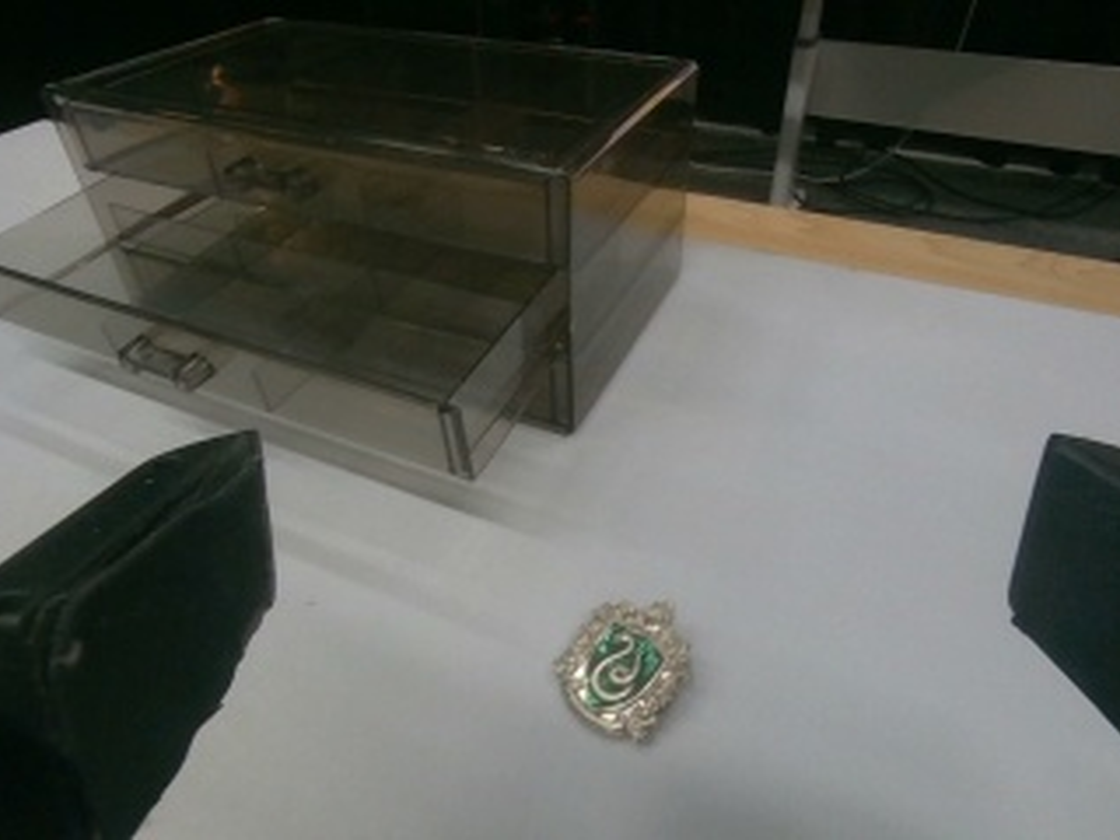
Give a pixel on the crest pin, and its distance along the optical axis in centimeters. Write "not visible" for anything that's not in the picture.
624,666, 21cm

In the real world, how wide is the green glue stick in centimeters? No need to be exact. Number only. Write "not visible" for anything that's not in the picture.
not visible

